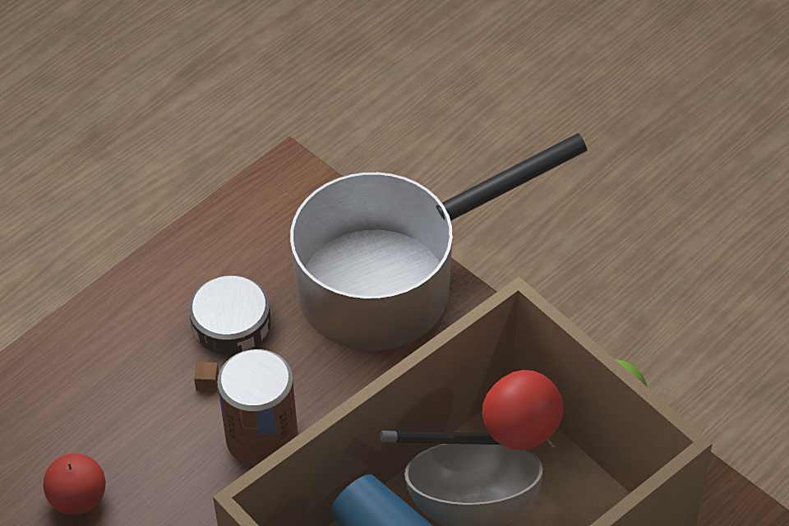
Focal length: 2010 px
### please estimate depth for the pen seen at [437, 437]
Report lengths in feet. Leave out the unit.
6.3

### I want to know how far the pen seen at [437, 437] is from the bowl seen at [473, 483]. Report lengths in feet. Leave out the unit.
0.2

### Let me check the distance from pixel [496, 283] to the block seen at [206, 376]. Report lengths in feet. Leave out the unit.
3.2

